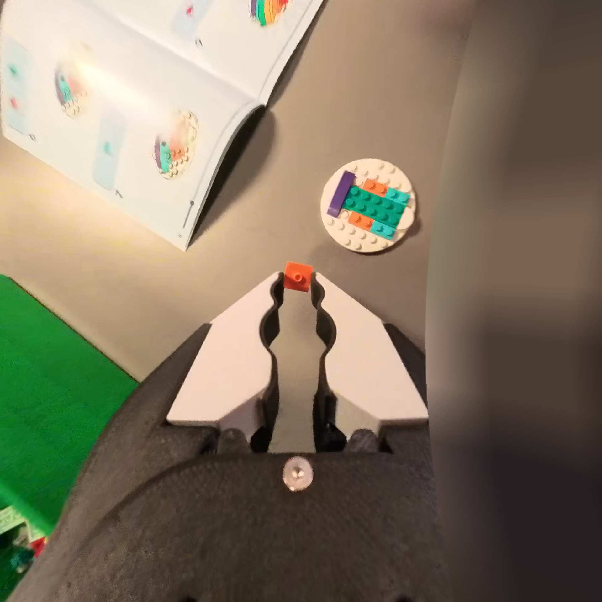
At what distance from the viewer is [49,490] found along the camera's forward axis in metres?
0.103

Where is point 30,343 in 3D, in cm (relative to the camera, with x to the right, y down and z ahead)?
(-17.3, 2.7, 16.2)

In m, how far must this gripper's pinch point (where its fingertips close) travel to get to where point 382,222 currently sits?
0.072

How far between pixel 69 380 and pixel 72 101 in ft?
0.613

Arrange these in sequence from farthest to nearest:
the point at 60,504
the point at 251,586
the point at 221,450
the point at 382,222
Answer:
the point at 382,222 > the point at 60,504 > the point at 221,450 > the point at 251,586

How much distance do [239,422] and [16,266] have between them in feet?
0.844

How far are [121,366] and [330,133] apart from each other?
235 mm

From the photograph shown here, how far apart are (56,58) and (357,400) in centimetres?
27.6

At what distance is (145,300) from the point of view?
194mm

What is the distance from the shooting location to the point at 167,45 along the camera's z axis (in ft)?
0.589

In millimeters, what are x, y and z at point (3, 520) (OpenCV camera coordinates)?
(-238, 176, 202)

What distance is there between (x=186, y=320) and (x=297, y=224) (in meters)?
0.110

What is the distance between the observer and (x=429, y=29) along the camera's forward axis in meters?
0.171

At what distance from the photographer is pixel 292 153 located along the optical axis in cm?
18.1

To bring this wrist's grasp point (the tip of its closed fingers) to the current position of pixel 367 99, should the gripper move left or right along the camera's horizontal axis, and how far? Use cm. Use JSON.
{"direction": "right", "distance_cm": 4.6}

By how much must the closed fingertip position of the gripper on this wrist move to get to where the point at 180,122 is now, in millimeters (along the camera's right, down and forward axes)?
(-79, -102, 13)

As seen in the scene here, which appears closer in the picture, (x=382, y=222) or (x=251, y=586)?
(x=251, y=586)

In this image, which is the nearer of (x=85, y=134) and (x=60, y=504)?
(x=60, y=504)

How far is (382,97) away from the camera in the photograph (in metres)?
0.175

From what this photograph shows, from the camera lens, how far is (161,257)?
0.629ft

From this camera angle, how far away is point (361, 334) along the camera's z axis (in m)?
0.091

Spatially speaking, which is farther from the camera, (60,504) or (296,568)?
(60,504)

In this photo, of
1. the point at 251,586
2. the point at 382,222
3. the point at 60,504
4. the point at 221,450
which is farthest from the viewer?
the point at 382,222

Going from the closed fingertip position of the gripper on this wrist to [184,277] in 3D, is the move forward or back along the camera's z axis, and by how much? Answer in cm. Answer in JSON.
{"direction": "forward", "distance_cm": 3.9}

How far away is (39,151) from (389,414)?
29.3cm

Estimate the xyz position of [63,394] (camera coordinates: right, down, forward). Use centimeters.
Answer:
(-13.8, 5.4, 14.6)

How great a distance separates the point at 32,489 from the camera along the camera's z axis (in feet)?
0.328
